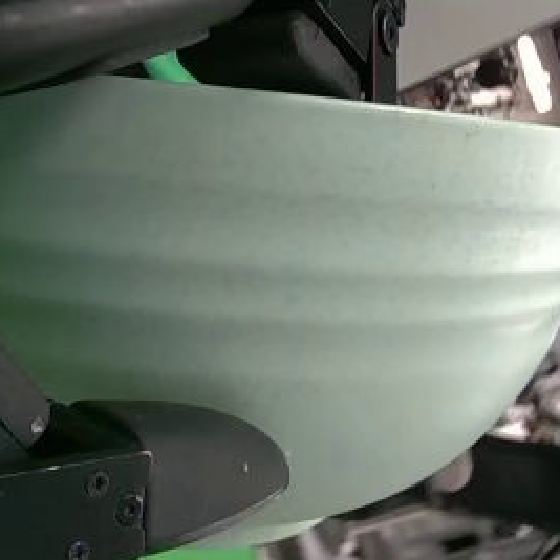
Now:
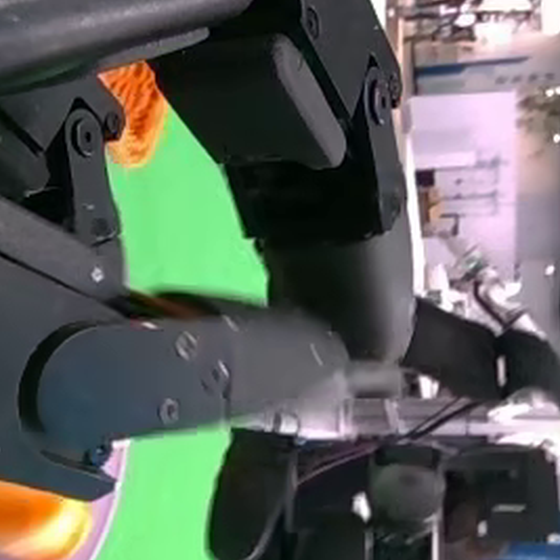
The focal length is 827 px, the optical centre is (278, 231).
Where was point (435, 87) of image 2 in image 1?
hidden
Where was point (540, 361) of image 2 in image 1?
out of view
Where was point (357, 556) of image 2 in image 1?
out of view
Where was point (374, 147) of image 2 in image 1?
moved
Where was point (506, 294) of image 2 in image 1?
out of view
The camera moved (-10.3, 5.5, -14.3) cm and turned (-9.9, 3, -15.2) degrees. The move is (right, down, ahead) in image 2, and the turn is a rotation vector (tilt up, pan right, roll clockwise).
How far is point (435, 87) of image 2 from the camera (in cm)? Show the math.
In image 1: hidden, so can't triangulate
Estimated depth ≈ 550.9 cm
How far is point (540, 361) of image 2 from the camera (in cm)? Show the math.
In image 1: out of view, so can't triangulate
Estimated depth ≈ 217.6 cm
